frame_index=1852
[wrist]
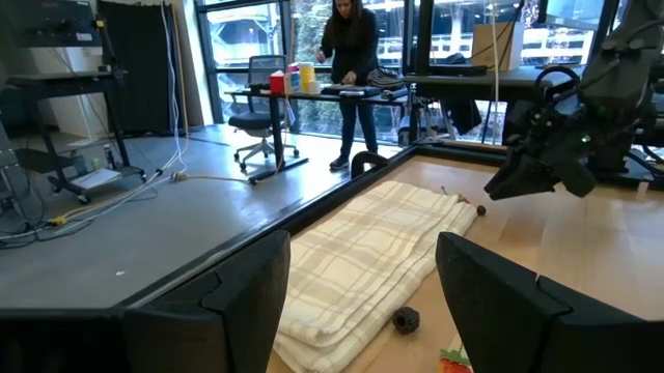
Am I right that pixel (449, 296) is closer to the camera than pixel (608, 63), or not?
Yep.
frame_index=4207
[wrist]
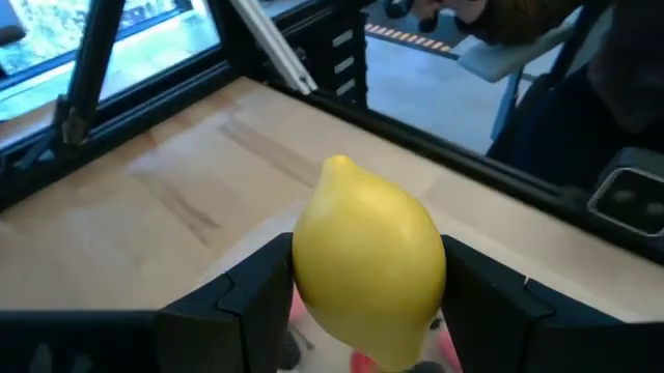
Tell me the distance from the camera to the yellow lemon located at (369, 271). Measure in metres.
About 0.08 m.
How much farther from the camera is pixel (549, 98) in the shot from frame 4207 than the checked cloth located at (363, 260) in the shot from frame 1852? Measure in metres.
0.36 m.
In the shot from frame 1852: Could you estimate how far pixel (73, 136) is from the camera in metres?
About 3.88 m.
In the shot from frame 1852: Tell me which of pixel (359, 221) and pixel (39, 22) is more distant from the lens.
Pixel (39, 22).
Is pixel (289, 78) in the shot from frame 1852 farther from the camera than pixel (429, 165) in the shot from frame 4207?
Yep.
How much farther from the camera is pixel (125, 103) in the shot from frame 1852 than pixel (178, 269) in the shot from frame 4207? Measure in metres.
3.48 m.
